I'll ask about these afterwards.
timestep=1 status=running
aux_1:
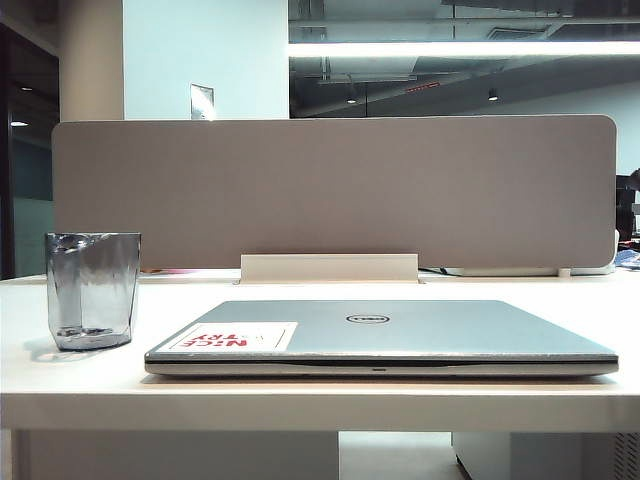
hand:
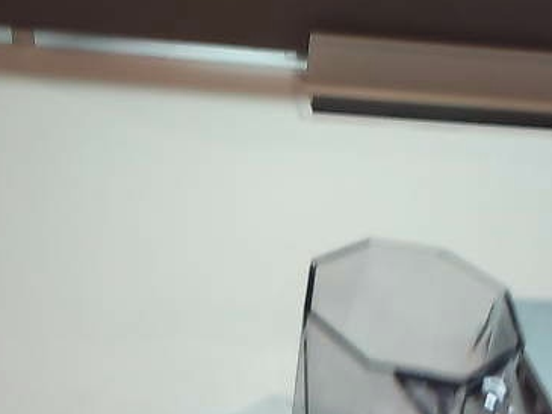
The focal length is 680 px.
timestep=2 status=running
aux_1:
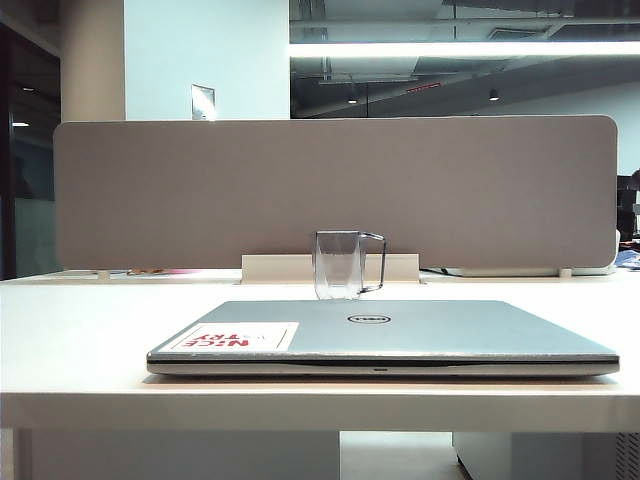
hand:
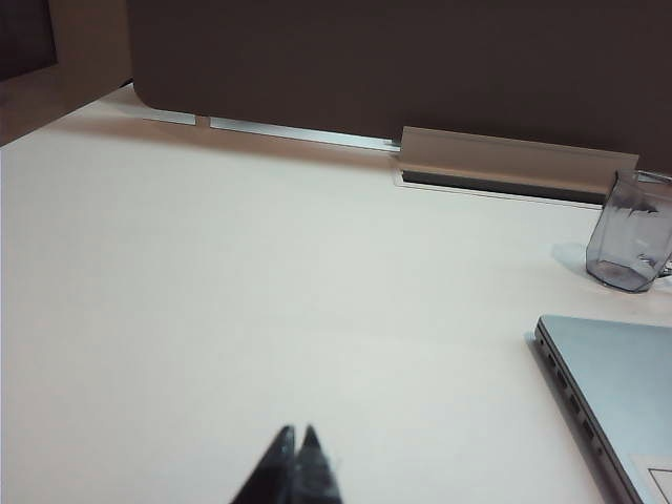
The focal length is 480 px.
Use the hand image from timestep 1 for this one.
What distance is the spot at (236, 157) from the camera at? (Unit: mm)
around 583 mm

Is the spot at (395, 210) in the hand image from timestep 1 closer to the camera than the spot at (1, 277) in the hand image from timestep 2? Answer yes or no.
no

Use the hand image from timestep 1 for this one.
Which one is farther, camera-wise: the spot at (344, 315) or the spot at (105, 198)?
the spot at (105, 198)

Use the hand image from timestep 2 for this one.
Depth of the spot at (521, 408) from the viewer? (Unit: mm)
around 321 mm

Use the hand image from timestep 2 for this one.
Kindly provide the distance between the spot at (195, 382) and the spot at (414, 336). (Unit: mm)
around 165 mm

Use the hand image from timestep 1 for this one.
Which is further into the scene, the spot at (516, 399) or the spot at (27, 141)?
the spot at (27, 141)

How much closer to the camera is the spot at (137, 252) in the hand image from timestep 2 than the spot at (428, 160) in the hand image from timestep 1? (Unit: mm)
185 mm

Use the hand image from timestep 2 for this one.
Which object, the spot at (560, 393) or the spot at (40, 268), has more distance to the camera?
the spot at (40, 268)

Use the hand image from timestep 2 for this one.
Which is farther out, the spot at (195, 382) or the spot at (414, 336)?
the spot at (414, 336)

